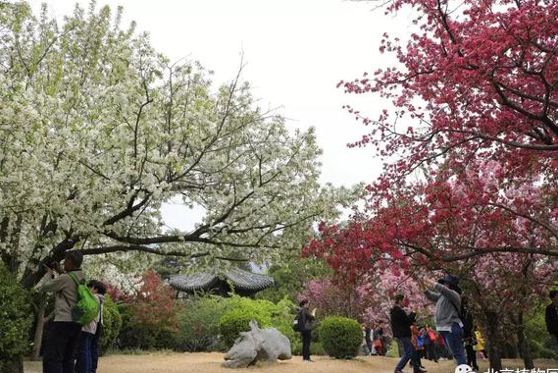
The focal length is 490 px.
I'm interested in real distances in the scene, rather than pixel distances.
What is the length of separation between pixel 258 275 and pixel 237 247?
22.2m

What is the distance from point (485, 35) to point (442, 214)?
231cm

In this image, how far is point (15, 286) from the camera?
5.74 metres

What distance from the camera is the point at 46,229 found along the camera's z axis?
7.30 m

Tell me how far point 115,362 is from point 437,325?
9.98 meters

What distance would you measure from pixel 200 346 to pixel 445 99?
16318 mm

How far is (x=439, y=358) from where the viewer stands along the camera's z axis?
19.1m

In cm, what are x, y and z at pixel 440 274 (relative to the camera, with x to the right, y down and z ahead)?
(361, 196, 1102)

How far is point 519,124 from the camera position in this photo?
7.07 m

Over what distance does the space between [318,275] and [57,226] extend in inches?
856

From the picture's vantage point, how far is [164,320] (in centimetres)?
1881

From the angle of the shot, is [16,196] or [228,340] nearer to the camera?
[16,196]

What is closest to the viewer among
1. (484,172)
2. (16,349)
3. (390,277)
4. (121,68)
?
(16,349)

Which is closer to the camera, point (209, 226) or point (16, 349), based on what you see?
point (16, 349)

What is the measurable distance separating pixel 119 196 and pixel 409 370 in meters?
10.00

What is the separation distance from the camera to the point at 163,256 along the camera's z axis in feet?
27.6

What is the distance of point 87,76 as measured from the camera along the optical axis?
8015 mm

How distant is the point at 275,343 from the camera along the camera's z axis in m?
13.3

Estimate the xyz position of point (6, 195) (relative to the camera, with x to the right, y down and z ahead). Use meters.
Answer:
(-3.32, 0.11, 5.91)

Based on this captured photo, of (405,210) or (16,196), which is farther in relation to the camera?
(405,210)

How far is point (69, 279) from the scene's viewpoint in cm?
598

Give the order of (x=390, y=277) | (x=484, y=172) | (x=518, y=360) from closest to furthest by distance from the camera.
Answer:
1. (x=484, y=172)
2. (x=518, y=360)
3. (x=390, y=277)

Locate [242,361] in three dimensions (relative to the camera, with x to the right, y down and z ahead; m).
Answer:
(-0.92, 4.42, 12.30)
